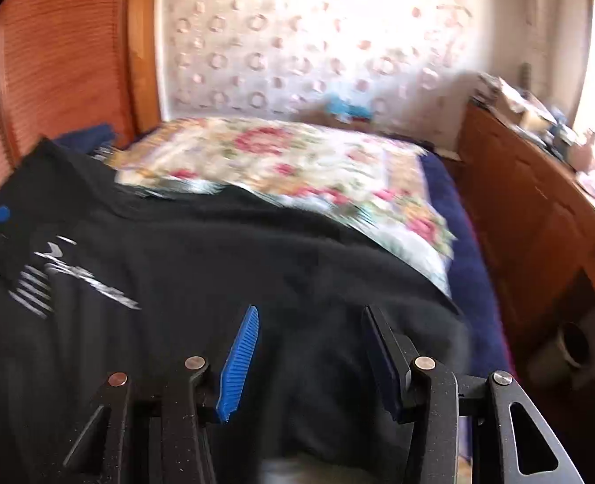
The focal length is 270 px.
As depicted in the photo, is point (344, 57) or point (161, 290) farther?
point (344, 57)

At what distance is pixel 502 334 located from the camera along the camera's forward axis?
46.5 centimetres

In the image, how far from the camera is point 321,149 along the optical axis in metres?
1.122

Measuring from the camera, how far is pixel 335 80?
1.693 metres

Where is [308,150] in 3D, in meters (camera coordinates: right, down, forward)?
(0.042, -0.381, 1.107)

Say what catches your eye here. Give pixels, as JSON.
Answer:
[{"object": "louvred wooden door", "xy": [47, 65]}]

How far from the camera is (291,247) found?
0.870 feet

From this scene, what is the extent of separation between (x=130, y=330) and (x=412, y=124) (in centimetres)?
204.0

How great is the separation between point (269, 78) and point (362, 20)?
2.636 feet

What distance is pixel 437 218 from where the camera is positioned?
793mm

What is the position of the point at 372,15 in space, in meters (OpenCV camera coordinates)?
(0.474, -1.501, 1.303)

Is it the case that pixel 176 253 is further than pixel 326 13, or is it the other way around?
pixel 326 13

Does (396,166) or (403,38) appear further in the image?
(403,38)

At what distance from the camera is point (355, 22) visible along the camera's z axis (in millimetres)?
1371

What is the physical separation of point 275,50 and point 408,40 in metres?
0.922

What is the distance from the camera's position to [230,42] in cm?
159.0

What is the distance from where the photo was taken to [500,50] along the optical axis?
115.9cm

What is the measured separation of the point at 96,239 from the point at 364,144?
1166mm
